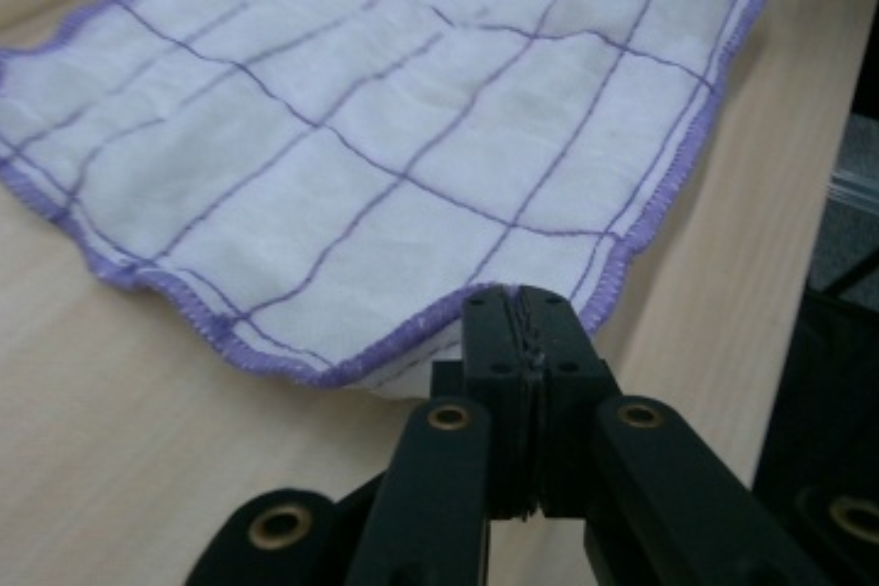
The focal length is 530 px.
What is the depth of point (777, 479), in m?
0.229
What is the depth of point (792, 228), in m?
0.190
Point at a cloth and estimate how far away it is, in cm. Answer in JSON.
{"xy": [308, 164], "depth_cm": 19.4}
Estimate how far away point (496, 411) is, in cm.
7.6
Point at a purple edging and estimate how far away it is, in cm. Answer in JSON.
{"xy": [428, 323], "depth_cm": 10.7}
